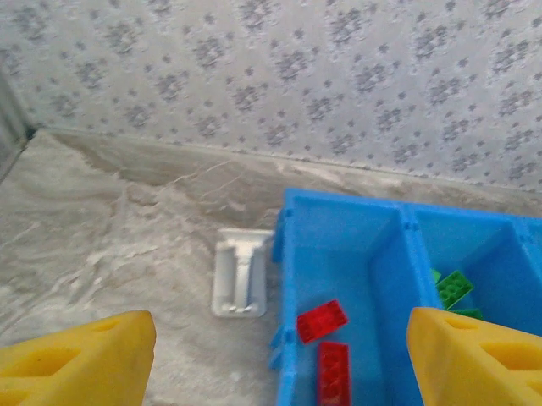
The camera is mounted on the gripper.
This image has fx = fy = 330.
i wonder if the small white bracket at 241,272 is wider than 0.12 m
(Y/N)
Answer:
N.
